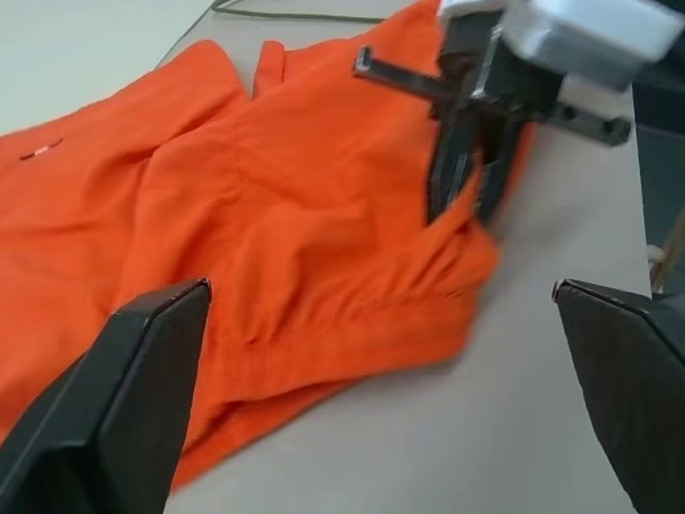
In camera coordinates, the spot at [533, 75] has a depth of 204 mm.
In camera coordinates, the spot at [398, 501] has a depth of 201 mm.
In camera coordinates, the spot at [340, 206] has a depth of 286 mm.
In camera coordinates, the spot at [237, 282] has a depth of 251 mm.
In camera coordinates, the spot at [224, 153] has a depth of 323 mm.
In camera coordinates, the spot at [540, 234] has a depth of 276 mm.
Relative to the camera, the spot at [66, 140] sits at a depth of 371 mm.
